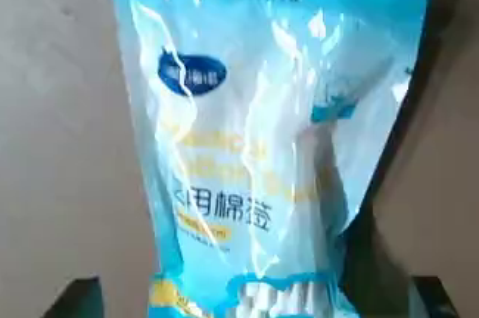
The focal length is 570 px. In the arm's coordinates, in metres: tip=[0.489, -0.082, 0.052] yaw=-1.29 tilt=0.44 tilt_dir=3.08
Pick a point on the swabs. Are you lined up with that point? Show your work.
Swabs: at (263, 142)
Going straight down, the gripper lands at: (282, 199)
Error right in the picture ≈ -0.007 m
Error up in the picture ≈ 0.020 m
Picture right, in the arm's axes = (cos(yaw), sin(yaw)) = (cos(-1.29), sin(-1.29)) = (0.277, -0.961)
Picture up, in the arm's axes = (-sin(yaw), cos(yaw)) = (0.961, 0.277)
Move = error right · picture right + error up · picture up = -0.007 · (0.277, -0.961) + 0.020 · (0.961, 0.277) = (0.017, 0.012) m
Goal = tip + move = (0.489, -0.082) + (0.017, 0.012) = (0.506, -0.070) m
Distance to move = √(0.017² + 0.012²) = 0.021 m
Lined up (within 0.02 m)? 0.021 ≥ 0.02, so no
